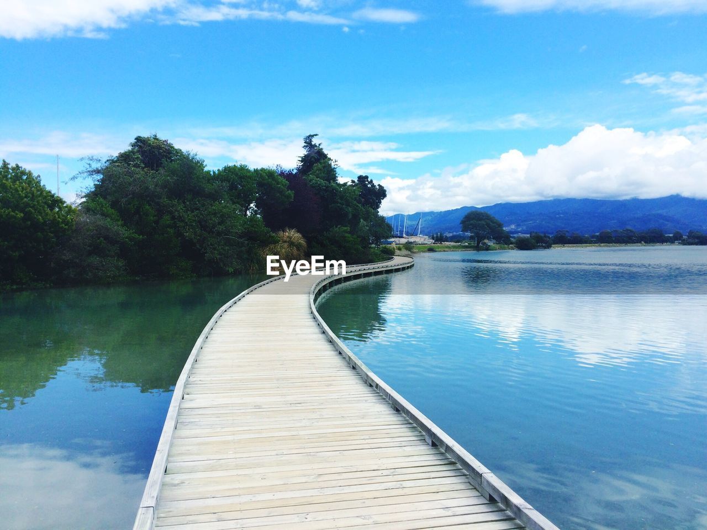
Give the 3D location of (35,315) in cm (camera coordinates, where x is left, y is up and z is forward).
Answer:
(928, -147, 1463)

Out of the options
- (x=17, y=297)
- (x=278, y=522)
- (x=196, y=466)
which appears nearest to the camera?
(x=278, y=522)

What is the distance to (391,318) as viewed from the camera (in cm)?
1505

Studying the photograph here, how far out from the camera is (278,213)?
35.8m

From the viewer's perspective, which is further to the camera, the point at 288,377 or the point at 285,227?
the point at 285,227

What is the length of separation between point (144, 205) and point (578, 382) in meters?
22.3

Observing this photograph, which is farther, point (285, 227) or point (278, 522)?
point (285, 227)

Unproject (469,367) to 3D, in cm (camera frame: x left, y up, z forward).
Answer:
(-214, -190, 927)

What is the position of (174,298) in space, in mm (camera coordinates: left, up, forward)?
(6649, -1244, 18688)

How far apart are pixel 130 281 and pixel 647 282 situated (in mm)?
26966

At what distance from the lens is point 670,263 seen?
4769 cm

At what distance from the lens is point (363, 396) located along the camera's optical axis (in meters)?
6.05

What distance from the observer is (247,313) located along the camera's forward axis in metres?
12.7

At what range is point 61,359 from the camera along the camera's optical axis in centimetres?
970

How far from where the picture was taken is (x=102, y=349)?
416 inches

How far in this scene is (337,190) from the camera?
139 feet

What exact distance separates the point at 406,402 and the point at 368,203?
55.1m

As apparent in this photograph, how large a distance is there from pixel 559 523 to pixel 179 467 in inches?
127

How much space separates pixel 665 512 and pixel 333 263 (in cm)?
2814

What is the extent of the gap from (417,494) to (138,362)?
24.0 ft

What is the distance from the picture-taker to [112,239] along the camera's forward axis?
23297 millimetres

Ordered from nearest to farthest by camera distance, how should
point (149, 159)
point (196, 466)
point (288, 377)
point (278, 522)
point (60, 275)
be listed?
point (278, 522) < point (196, 466) < point (288, 377) < point (60, 275) < point (149, 159)

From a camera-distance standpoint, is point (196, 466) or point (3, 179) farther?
point (3, 179)
